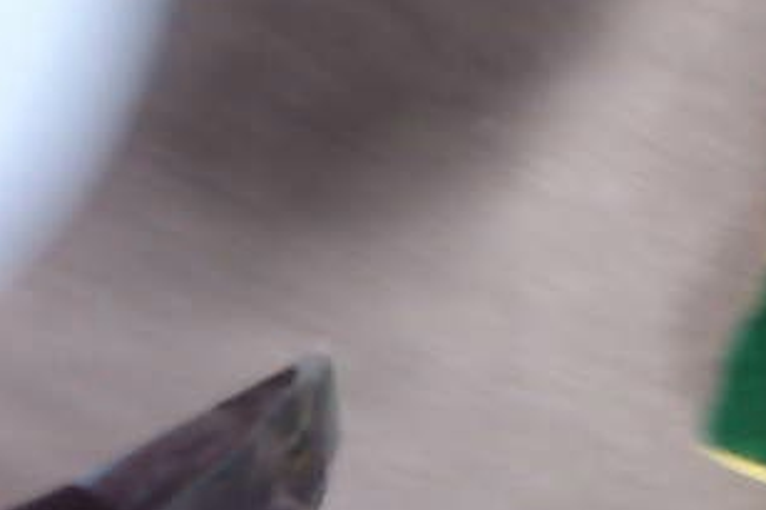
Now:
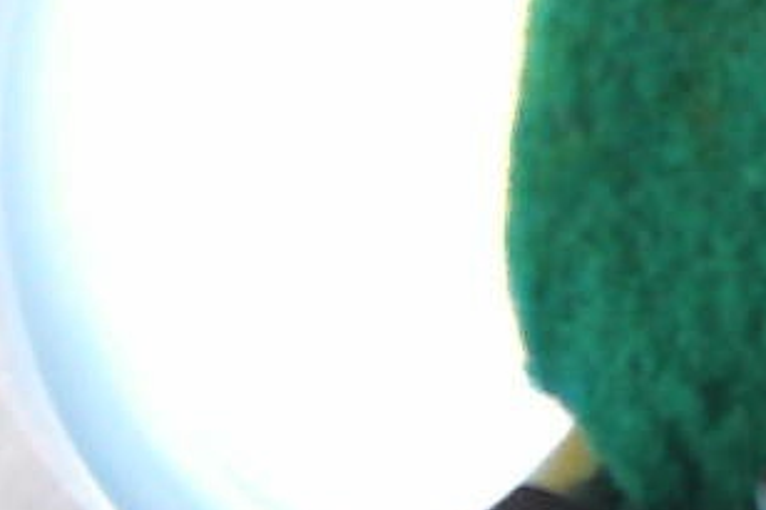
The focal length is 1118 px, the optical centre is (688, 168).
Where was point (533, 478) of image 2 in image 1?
moved
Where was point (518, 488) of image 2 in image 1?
moved
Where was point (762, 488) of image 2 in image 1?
on the gripper
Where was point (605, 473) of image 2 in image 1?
on the gripper
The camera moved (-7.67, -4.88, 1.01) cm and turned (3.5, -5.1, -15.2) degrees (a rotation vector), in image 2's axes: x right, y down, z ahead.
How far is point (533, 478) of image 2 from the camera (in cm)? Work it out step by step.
Match in image 1: it moved, so can't triangulate
Depth by eye ≈ 9.8 cm
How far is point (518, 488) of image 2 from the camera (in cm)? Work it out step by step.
Match in image 1: it moved, so can't triangulate
Depth by eye ≈ 9.5 cm
